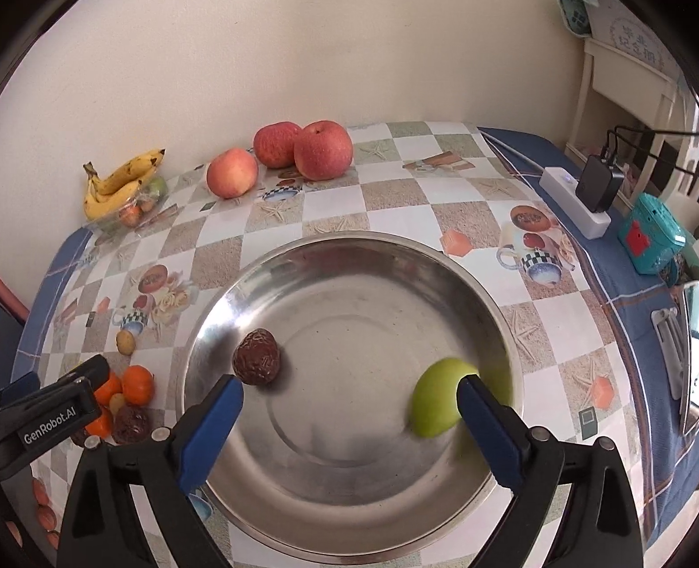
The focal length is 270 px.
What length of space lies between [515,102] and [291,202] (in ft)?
1.542

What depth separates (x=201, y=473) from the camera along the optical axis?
61 millimetres

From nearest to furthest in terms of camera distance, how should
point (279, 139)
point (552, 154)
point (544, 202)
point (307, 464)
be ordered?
point (307, 464) < point (544, 202) < point (279, 139) < point (552, 154)

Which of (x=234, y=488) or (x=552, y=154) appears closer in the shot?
(x=234, y=488)

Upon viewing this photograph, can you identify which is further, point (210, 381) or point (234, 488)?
point (210, 381)

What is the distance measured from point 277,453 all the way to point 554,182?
431mm

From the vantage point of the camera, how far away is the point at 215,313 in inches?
7.70

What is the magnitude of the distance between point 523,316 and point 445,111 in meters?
0.399

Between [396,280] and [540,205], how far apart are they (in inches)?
8.35

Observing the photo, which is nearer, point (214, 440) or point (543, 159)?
point (214, 440)

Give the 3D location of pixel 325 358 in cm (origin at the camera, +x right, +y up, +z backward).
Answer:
(-1.8, -5.5, -19.6)

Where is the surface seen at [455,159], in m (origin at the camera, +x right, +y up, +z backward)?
(0.151, 0.180, -0.341)

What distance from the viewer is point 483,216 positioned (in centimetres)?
25.2

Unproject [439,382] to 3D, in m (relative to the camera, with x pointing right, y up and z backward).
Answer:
(0.055, -0.059, -0.151)

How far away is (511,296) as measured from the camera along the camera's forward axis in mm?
206

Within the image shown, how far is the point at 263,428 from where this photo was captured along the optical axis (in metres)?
0.168

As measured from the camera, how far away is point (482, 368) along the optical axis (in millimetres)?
164

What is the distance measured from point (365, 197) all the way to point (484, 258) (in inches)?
5.60

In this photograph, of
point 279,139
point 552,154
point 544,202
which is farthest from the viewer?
point 552,154

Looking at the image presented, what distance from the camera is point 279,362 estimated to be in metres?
0.184

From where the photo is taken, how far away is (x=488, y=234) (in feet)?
0.794

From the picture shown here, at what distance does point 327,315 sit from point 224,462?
0.455 feet

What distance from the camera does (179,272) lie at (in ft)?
0.882
